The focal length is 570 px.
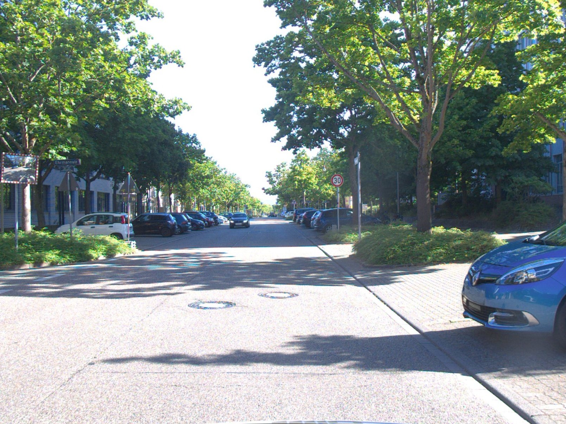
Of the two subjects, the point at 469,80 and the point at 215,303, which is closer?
the point at 215,303

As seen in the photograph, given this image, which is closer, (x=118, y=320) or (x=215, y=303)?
(x=118, y=320)

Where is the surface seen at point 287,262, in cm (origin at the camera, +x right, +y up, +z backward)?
(14, -150, -1785)

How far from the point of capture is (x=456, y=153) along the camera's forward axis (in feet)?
107

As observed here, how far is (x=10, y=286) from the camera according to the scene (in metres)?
12.5

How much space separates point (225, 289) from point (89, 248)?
1023cm

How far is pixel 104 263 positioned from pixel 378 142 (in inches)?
737

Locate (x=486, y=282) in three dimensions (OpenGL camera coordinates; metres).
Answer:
(2.36, -0.78, -6.60)

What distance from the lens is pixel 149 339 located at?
22.9 ft

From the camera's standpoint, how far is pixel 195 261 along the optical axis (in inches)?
718

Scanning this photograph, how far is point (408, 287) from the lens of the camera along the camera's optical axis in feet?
37.2

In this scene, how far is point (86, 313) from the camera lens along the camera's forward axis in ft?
28.6

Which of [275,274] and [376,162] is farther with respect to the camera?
[376,162]

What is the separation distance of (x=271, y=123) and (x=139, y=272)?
731 inches

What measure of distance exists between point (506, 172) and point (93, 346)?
29.4 meters

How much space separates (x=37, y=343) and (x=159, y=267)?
9.55 metres

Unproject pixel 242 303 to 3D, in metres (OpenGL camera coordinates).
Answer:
(-0.69, -1.50, -9.84)

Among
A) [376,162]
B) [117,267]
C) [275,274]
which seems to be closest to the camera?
[275,274]

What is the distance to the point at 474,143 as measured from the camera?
32.8m

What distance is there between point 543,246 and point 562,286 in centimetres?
72

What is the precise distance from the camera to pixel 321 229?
118 ft

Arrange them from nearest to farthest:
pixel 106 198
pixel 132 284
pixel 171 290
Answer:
pixel 171 290, pixel 132 284, pixel 106 198

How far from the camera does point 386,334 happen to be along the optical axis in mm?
7375
